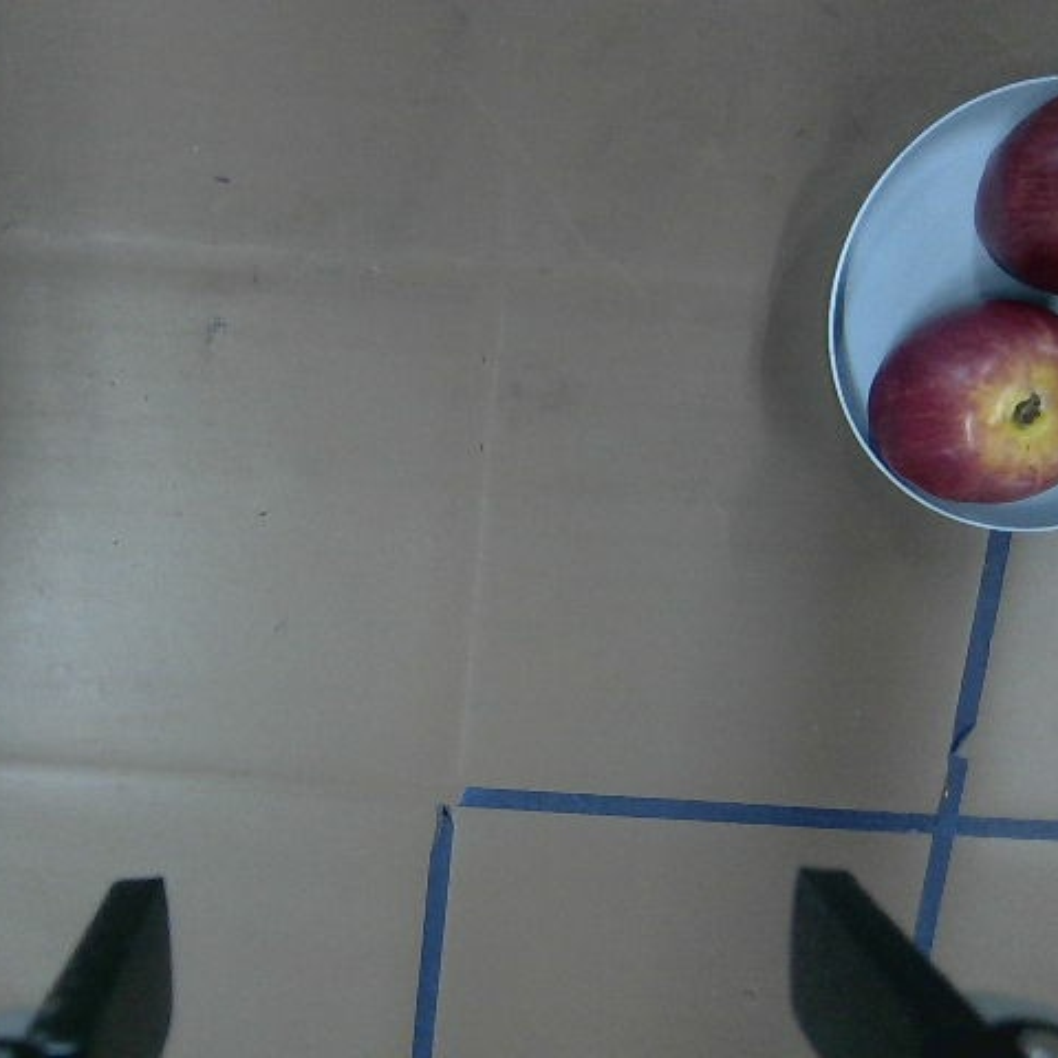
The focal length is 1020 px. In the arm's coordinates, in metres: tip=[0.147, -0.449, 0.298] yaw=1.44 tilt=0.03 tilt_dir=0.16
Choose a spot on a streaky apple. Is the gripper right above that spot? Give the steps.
Streaky apple: pixel (984, 402)
Where the gripper would land: (426, 574)
Error right in the image ≈ 0.205 m
Error up in the image ≈ 0.071 m
Image right, in the arm's axes = (cos(yaw), sin(yaw)) = (cos(1.44), sin(1.44)) = (0.130, 0.991)
Image up, in the arm's axes = (-sin(yaw), cos(yaw)) = (-0.991, 0.130)
Move = error right × image right + error up × image up = 0.205 × (0.130, 0.991) + 0.071 × (-0.991, 0.130) = (-0.044, 0.212) m
Target = tip + move = (0.147, -0.449) + (-0.044, 0.212) = (0.103, -0.237) m
Distance to move = √((-0.044)² + 0.212²) = 0.217 m
Lined up (within 0.02 m)? 0.217 ≥ 0.02, so no
